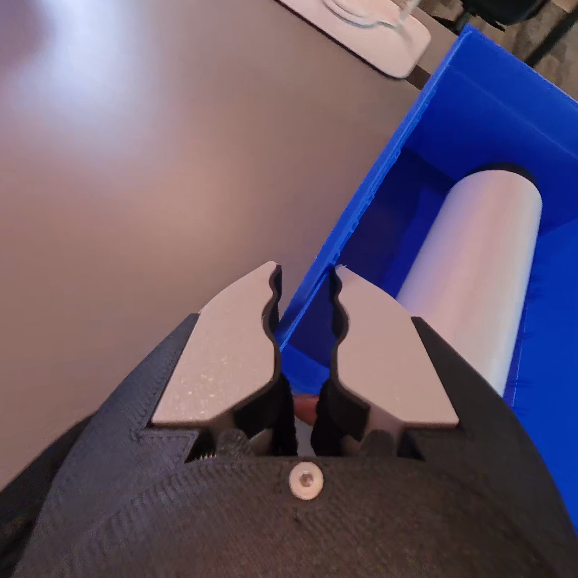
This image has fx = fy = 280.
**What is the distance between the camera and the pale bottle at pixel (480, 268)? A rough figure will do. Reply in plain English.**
The camera is 17 centimeters from the pale bottle at pixel (480, 268).

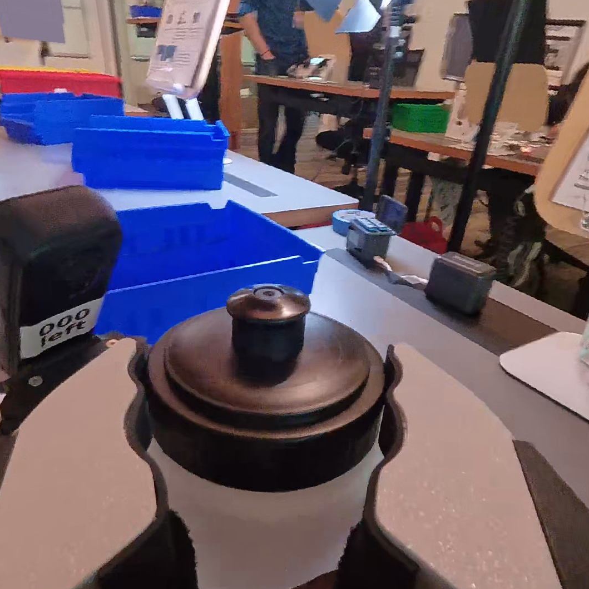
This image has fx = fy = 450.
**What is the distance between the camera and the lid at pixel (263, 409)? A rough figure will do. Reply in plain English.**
The camera is 10 centimeters from the lid at pixel (263, 409).

